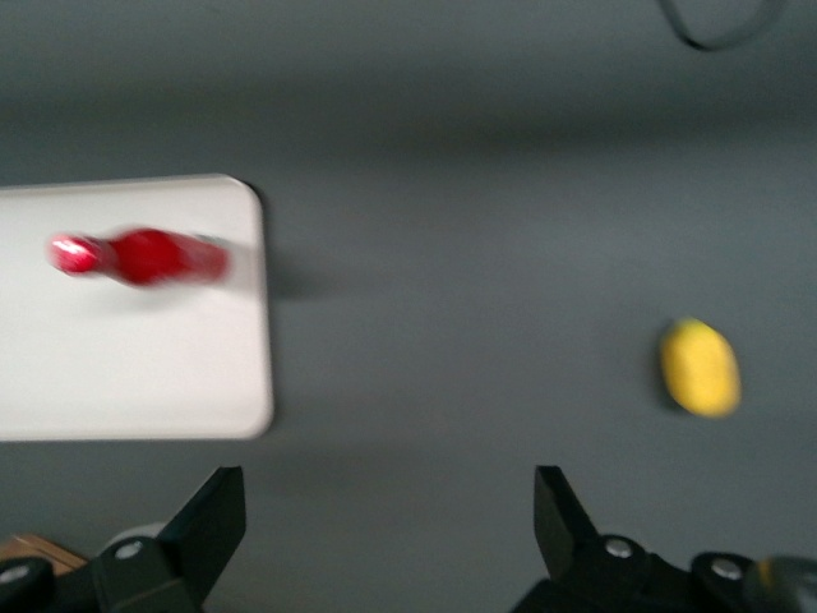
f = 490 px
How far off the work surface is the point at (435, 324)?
0 mm.
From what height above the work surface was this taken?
492 mm.
